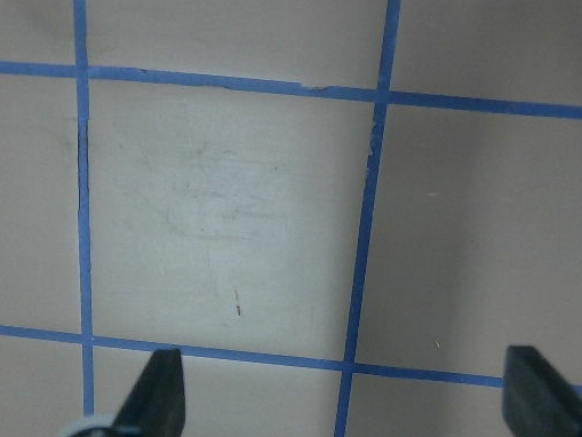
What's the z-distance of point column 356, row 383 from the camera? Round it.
48cm

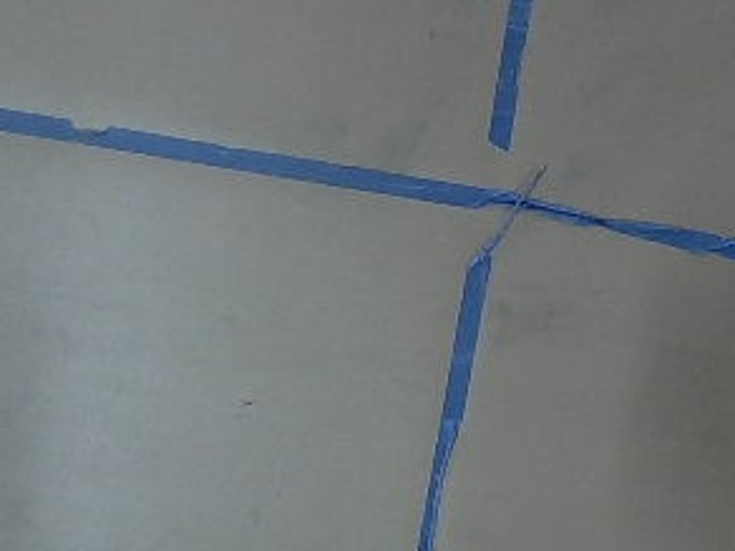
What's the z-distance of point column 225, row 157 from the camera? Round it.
53cm

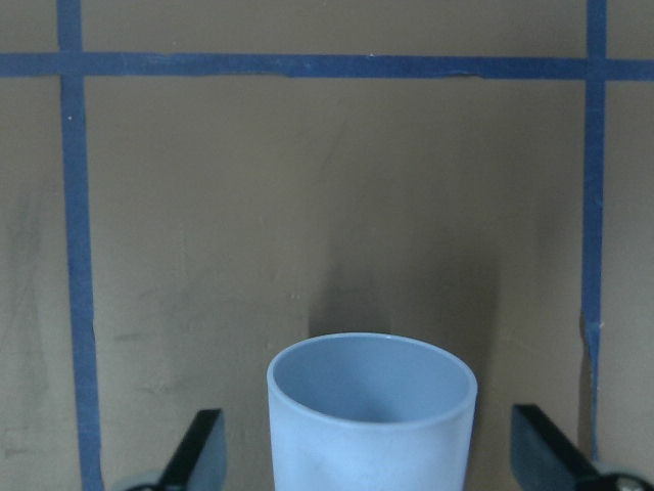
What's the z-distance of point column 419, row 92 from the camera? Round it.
21cm

